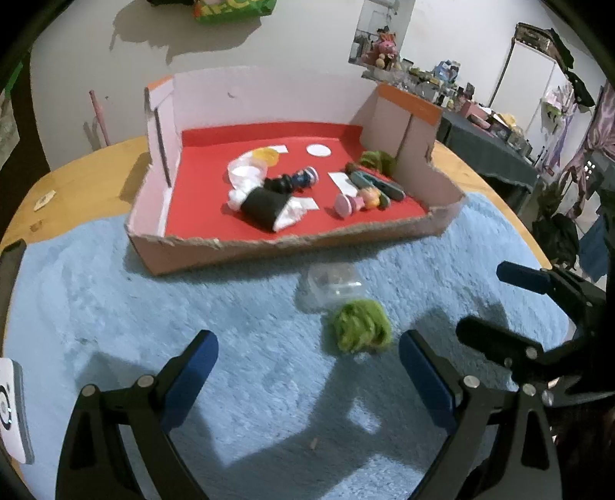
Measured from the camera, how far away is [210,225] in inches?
6.84

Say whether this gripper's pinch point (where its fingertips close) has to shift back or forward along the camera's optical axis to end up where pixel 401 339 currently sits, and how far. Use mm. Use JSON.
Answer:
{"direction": "back", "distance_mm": 25}

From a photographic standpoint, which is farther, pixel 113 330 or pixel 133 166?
pixel 133 166

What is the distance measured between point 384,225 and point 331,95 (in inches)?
9.12

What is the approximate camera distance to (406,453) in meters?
0.100

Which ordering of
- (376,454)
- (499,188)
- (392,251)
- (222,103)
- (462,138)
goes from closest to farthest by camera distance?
(376,454) < (392,251) < (222,103) < (462,138) < (499,188)

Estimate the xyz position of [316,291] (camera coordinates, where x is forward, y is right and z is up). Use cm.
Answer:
(15.5, 0.5, -1.7)

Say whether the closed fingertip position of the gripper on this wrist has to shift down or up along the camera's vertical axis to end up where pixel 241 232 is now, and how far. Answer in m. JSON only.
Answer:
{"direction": "up", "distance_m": 0.061}

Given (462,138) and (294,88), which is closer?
(294,88)

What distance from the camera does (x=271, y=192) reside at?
17.5cm

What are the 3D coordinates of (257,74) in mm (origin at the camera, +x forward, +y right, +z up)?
(206, -60, 228)

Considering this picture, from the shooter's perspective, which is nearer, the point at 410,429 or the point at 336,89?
the point at 410,429

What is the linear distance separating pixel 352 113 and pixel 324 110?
4.3cm

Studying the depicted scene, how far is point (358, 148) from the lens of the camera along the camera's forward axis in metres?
0.305

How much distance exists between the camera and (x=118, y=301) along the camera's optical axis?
125 mm

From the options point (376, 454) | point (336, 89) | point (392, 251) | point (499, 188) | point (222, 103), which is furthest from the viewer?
point (499, 188)

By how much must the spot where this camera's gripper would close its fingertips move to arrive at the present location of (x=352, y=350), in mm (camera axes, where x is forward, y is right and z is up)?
(3, 27, -16)

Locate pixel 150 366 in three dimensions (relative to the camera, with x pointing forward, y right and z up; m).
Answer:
(0.108, -0.095, -0.060)

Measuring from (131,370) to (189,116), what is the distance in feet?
0.879

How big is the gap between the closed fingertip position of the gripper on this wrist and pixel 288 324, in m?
0.018

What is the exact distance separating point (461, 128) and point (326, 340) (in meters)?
0.886

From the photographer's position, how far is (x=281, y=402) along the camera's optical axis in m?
0.114

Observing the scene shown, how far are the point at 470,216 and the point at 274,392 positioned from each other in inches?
12.51

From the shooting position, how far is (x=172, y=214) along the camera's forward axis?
17.6cm

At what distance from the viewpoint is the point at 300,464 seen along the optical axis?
9.3 cm

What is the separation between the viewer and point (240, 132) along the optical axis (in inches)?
10.07

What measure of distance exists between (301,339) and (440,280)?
5.28 inches
